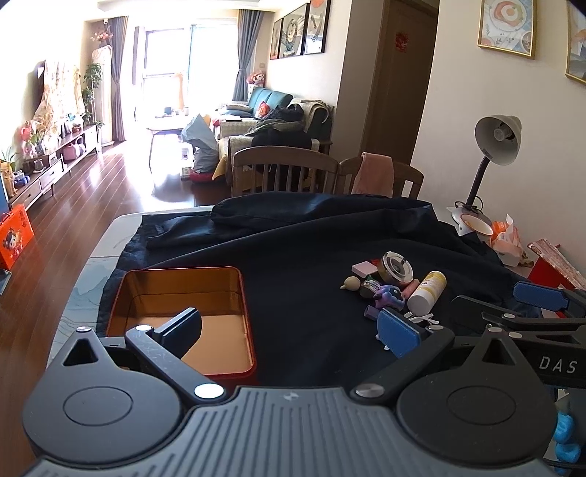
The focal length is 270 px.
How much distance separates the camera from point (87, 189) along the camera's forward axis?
2372mm

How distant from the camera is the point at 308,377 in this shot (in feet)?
1.078

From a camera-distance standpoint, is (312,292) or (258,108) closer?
(312,292)

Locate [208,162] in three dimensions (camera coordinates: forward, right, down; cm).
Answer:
(241.9, -75.5, -76.8)

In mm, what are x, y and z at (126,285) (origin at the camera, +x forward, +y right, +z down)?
(352, -240, 60)

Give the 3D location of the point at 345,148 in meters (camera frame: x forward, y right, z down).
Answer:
(2.232, 0.486, -0.829)

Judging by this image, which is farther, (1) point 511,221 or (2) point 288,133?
(2) point 288,133

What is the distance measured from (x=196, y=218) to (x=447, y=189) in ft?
3.546

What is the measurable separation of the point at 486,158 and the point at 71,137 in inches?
157.99

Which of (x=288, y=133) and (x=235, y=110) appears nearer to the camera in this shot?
(x=288, y=133)

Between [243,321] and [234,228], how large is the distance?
0.814ft

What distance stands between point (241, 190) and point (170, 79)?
10.249ft

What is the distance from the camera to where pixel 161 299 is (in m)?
0.394

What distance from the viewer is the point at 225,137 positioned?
2434 mm

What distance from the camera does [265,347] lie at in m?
0.364

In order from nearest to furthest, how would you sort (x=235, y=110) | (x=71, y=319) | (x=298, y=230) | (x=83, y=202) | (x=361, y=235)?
(x=71, y=319)
(x=298, y=230)
(x=361, y=235)
(x=83, y=202)
(x=235, y=110)

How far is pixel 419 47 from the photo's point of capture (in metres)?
1.826

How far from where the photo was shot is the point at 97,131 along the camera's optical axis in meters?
3.090

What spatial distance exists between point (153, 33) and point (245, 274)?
485.9 cm

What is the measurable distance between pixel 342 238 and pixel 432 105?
3.369ft

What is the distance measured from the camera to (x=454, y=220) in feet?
2.615

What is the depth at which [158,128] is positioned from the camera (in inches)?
107.89

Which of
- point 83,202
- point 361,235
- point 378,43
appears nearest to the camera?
point 361,235
